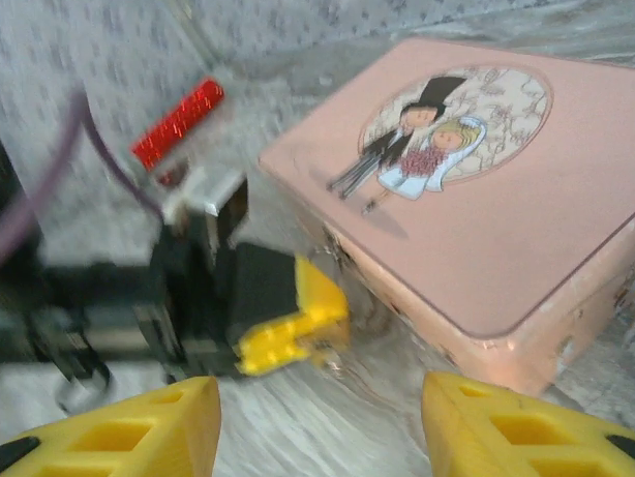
[request] Which of the point at (406, 161) and the point at (524, 314) is at the greater distance from the camera?
[reply] the point at (406, 161)
[request] Please identify which of the point at (111, 146) and the point at (555, 422) is nearest the camera.
[reply] the point at (555, 422)
[request] how far away is the point at (85, 350) from the camera in this shot
[reply] 19.0 centimeters
[request] From the point at (445, 92), how far is the point at (555, 422)?
[reply] 25.0 centimeters
[request] what is distance of the point at (211, 384) to the camera
[reply] 8.9 centimeters
[request] How far into the scene is the point at (445, 92), counting from the camera?
[reply] 27.5 centimeters
[request] Please determine how far apart the point at (85, 350) and the point at (211, 384) are.
[reply] 13.5 centimeters
[request] Measure the straight-line distance from the point at (406, 161) to the point at (111, 146).
[reply] 65.0 centimeters
